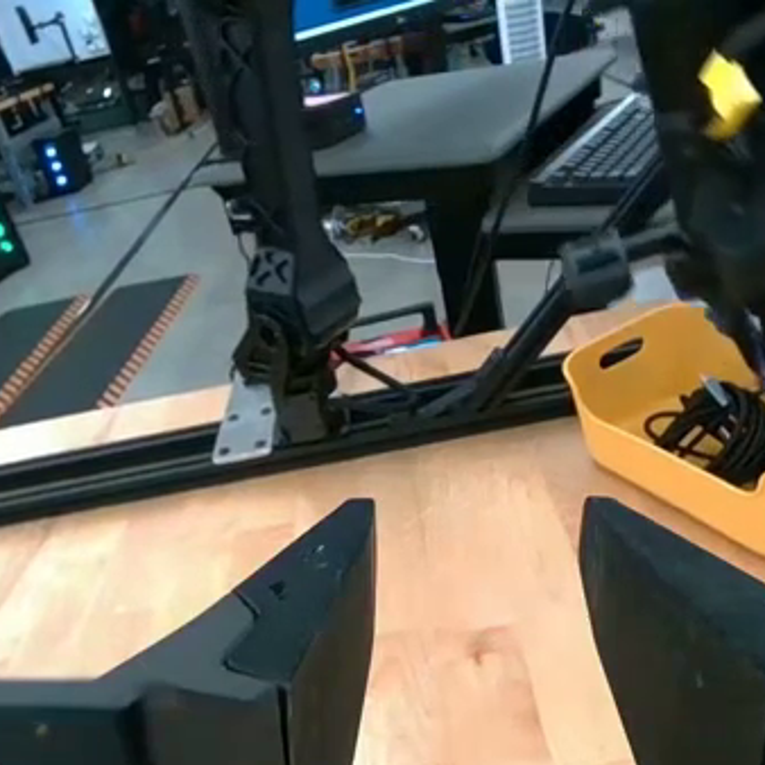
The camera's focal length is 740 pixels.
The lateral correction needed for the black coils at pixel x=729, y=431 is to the right.
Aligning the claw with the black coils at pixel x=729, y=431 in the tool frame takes 20.1 cm right and 12.0 cm down.
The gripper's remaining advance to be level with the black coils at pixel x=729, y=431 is 35.3 cm.
